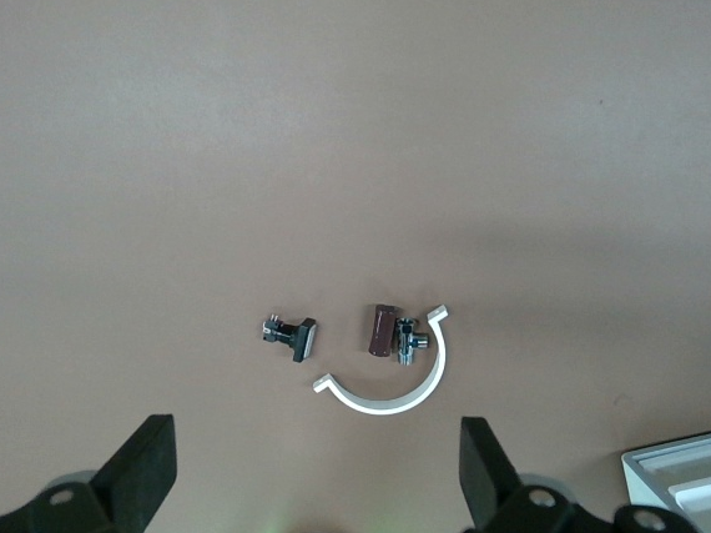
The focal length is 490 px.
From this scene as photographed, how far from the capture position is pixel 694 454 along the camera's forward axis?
63.9 centimetres

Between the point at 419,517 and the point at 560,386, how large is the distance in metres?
0.272

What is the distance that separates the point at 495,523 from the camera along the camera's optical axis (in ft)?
0.318

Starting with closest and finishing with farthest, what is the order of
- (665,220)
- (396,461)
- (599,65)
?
(599,65) → (665,220) → (396,461)

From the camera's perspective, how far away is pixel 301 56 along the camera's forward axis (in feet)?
1.831

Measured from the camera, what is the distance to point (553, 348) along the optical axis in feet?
2.077

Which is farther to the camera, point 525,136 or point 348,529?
point 348,529

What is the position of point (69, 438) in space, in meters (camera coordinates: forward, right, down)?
(0.668, -0.401, 0.241)

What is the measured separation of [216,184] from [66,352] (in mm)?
311

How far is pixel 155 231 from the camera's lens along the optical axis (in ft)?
1.981

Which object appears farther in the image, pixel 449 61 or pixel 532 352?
pixel 532 352

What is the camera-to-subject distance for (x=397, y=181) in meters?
0.588

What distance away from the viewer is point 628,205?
23.32 inches

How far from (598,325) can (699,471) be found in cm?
23.7

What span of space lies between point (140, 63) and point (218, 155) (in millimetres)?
139

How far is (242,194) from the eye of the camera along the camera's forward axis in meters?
0.593

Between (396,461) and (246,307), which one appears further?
(396,461)

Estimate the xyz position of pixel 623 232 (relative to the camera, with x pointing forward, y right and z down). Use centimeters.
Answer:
(60.0, 33.1, -4.2)

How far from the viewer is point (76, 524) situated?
0.310ft

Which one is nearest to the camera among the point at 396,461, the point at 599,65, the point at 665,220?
the point at 599,65

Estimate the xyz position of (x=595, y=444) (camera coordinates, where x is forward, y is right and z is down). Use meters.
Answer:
(0.663, 0.328, 0.244)

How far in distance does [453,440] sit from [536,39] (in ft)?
1.691

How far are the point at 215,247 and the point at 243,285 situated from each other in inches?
2.34
